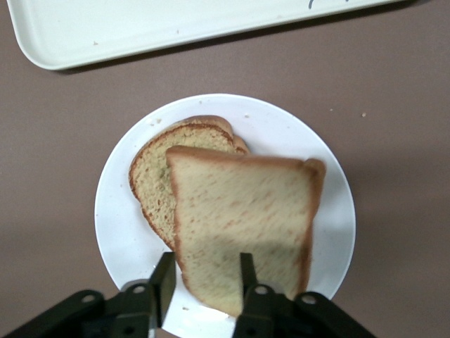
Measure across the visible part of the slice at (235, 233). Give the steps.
True span ≈ 9.6 cm
Edge pixels: (175, 227), (311, 241)
Span in the image = √((311 - 175)² + (241 - 227)²) = 137 px
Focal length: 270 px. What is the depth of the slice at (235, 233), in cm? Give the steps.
Depth = focal length × true span / span in the image = 270 × 9.6 / 137 = 18.9 cm
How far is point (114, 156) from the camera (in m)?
0.235
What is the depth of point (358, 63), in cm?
23.4
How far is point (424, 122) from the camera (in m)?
0.233
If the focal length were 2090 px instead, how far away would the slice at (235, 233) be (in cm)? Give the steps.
Depth = focal length × true span / span in the image = 2090 × 9.6 / 137 = 146.5 cm
